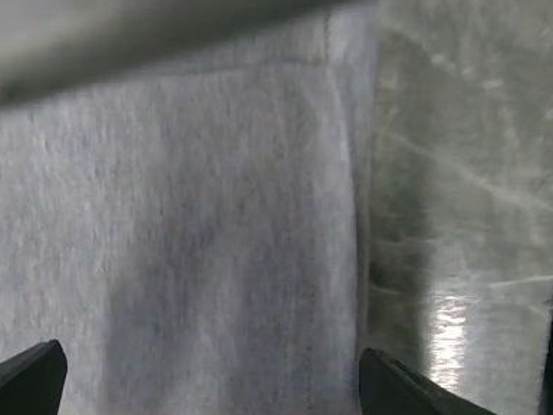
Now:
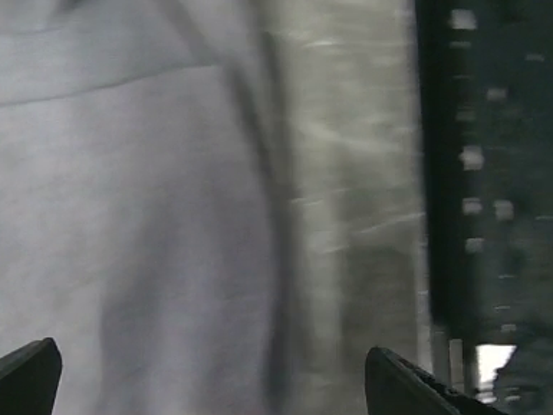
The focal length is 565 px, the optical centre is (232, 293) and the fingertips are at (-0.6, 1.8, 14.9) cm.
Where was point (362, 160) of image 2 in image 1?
[507, 212]
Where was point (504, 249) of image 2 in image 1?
out of view
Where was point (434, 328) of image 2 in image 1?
[547, 393]
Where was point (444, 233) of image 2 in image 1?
out of view
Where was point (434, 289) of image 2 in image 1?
[552, 352]
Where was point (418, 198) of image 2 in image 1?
out of view
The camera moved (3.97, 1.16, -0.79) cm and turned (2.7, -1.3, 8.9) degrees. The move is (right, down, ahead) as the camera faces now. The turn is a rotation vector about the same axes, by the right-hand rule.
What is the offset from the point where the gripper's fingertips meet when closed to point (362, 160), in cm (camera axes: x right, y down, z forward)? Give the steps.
Same point in image 1: (507, 212)
Lens distortion: small
Corrected for the turn = (507, 212) rotated by (-2.7, 1.3, -8.9) degrees = (507, 196)
Disparity in x = 507 − 362 = 145 px
Pixels from centre = 507 − 232 = 275 px
Depth = (focal length × move right − pixels from centre × move ahead) ÷ disparity = (565 × 3.97 − 275 × (-0.79)) ÷ 145 = (2243.05 − (-217.25)) ÷ 145 = 2460.3 ÷ 145 = 17.0 cm
Right of the camera = (x − centre x) × depth ÷ focal length = (362 − 232) × 17.0 ÷ 565 = 3.9 cm
Down from the camera = (y − centre y) × depth ÷ focal length = (160 − 293) × 17.0 ÷ 565 = -4.0 cm
Offset = (right, down, depth) − fingertips = (3.9, -4.0, 17.0) − (-0.6, 1.8, 14.9) = (4.5, -5.8, 2.1) cm
Between the fingers? no
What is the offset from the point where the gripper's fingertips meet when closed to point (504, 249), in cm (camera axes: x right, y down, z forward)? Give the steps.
Same point in image 1: out of view, so can't triangulate
Estimated depth ≈ 16.1 cm
Right of the camera = (x − centre x) × depth ÷ focal length = (504 − 232) × 16.1 ÷ 565 = 7.8 cm
Down from the camera = (y − centre y) × depth ÷ focal length = (249 − 293) × 16.1 ÷ 565 = -1.3 cm
Offset = (right, down, depth) − fingertips = (7.8, -1.3, 16.1) − (-0.6, 1.8, 14.9) = (8.4, -3.1, 1.2) cm
Between the fingers? no
